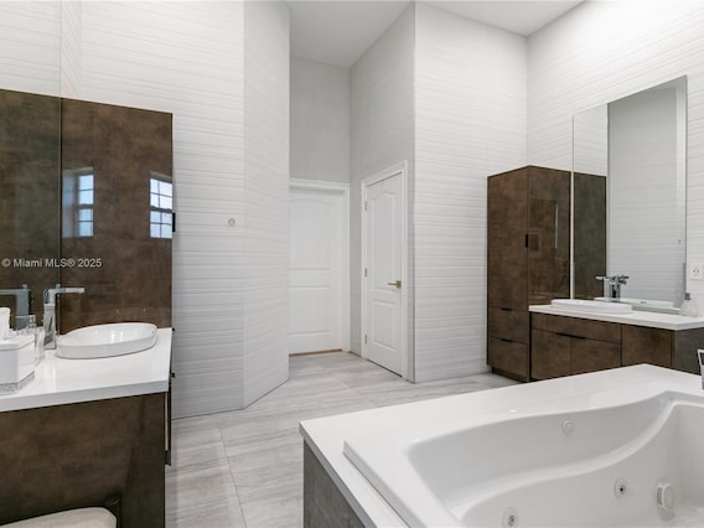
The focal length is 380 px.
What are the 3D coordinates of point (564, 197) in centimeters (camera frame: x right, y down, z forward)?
(198, -62, 361)

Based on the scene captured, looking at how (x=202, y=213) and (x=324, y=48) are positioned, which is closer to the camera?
(x=202, y=213)

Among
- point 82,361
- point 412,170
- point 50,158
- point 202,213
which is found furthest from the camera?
point 412,170

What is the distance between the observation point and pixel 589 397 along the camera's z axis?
4.86 feet

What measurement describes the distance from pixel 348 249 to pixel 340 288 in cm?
50

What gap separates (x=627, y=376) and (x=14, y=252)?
2.68m

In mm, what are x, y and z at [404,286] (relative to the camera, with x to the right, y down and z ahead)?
(508, 222, 3713)

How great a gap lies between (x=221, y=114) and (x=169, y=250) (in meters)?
1.18

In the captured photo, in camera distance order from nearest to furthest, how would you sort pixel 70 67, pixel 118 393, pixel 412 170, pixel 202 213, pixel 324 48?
pixel 118 393, pixel 70 67, pixel 202 213, pixel 412 170, pixel 324 48

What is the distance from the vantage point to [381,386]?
11.5ft

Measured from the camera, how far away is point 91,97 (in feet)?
8.32

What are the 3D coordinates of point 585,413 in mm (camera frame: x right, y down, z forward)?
(820, 525, 1364)

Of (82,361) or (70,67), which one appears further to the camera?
(70,67)

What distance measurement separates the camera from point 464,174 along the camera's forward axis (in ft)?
12.6

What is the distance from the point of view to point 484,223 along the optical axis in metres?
3.94

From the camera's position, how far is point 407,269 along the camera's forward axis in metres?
3.69

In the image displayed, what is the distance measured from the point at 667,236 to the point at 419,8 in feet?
9.31

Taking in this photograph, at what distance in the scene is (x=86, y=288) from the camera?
2179 mm

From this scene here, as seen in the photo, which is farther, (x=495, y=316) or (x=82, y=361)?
(x=495, y=316)

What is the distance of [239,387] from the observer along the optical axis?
9.69 feet

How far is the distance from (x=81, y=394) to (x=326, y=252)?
3.68 meters

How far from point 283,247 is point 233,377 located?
1.24m

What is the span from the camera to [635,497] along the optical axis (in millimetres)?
1409
